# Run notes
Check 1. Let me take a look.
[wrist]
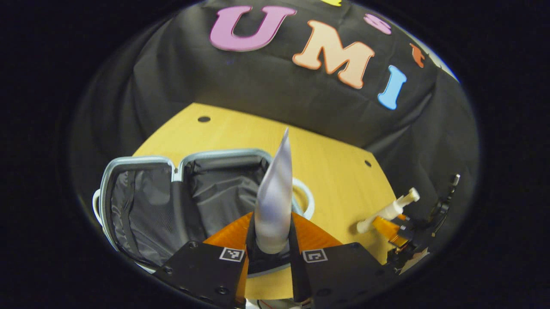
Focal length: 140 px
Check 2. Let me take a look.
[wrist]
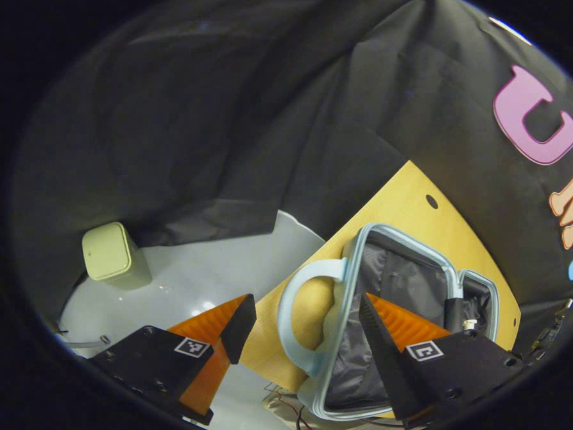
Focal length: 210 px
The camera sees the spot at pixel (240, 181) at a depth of 71 cm.
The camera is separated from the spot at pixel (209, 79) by 31 cm.
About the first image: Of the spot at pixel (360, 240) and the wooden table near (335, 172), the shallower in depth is the spot at pixel (360, 240).
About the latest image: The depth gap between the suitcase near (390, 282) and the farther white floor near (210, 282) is 58 cm.
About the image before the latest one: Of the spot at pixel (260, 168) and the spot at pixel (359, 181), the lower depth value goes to the spot at pixel (260, 168).
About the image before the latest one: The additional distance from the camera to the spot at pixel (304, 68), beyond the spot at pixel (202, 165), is 12 cm.
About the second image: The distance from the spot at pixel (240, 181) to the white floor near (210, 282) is 51 cm.
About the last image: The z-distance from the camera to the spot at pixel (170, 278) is 77 cm.
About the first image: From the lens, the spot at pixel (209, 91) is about 50 cm away.
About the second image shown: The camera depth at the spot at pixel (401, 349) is 6 cm.
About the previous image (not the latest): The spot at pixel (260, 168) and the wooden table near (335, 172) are 30 cm apart.
